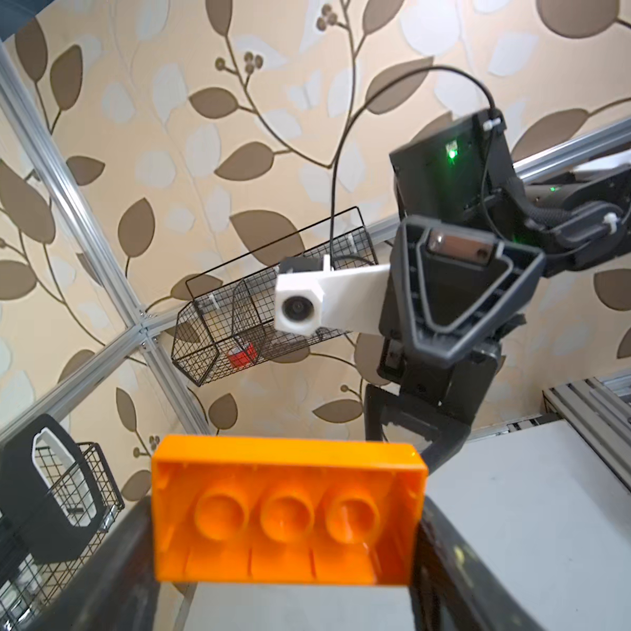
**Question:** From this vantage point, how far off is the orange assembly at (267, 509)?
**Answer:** 0.076 meters.

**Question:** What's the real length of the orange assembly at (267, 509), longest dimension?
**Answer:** 0.059 meters.

